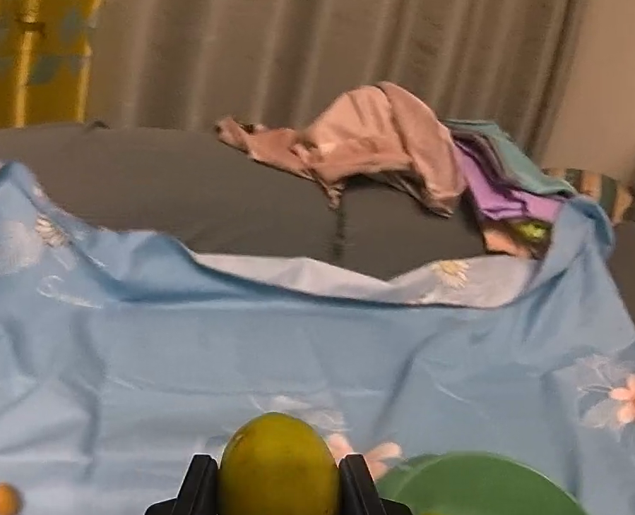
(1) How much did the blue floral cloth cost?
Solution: I can't tell its price from the photo.
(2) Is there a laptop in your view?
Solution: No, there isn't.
(3) Please report the distance between the lens and the blue cloth @ (x=157, y=379). (Unit: mm) Leave out the unit.
Solution: 399
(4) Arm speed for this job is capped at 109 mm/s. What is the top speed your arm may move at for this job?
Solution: 109 mm/s.
(5) How far away from the viewer does the yellow-green fruit @ (x=279, y=490) sit in mm? Leave out the unit.
Solution: 92
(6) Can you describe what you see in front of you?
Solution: A yellow-green fruit is between two black gripper fingers, next to a green round object on a blue floral cloth, with a dark couch holding crumpled clothes and curtains behind.
